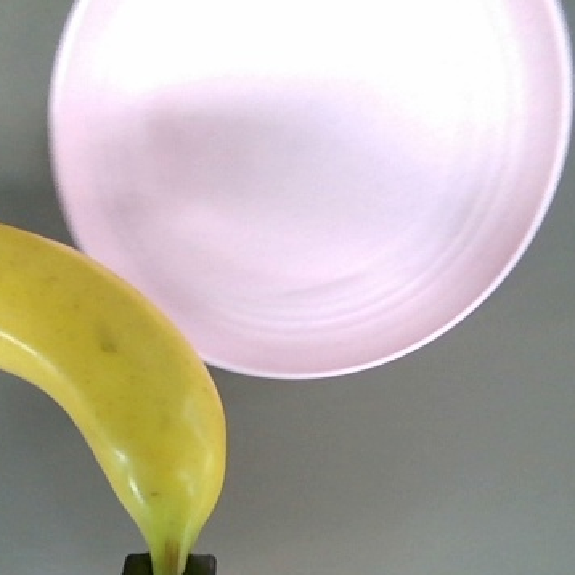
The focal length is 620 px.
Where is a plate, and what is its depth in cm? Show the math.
Pixel: (315, 159)
Endpoints: (55, 175), (558, 175)
Apparent size = 558 − 55 = 503 px
Physical size ≈ 20.0 cm
Distance = focal length × physical size ÷ apparent size = 620 × 20.0 ÷ 503 = 24.7 cm
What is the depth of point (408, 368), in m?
0.31
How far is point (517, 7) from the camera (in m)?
0.22
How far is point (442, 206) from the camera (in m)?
0.26
